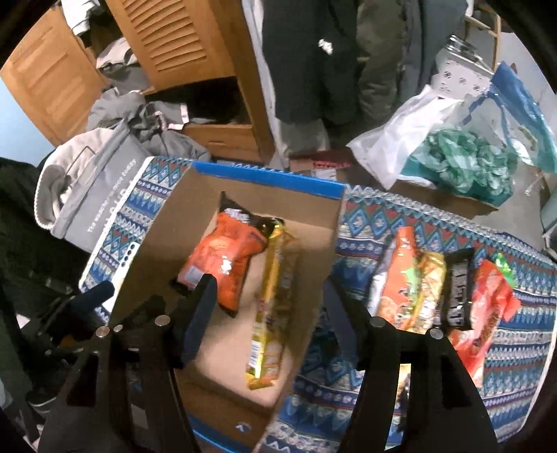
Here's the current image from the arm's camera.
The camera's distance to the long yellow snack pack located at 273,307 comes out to 24.4 cm.
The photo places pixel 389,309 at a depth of 18.7 cm.
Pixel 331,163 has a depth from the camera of 71.0 cm.
